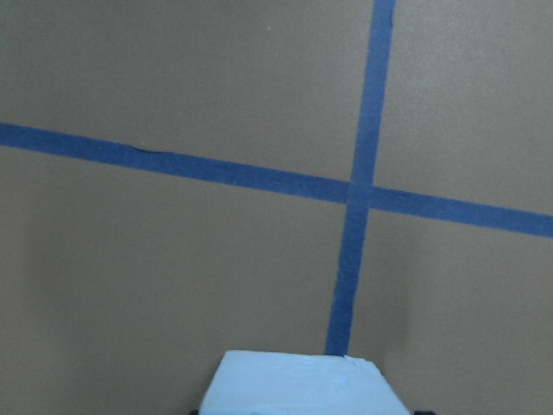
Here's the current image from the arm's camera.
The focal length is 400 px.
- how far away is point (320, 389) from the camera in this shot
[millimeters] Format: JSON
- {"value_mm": 131}
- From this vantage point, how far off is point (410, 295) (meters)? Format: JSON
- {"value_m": 0.172}
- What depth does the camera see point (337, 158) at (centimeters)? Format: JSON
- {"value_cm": 17.4}
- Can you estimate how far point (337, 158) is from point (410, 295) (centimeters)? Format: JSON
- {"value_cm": 6.7}
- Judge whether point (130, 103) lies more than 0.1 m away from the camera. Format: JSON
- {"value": true}
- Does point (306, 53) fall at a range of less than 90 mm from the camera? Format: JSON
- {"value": false}
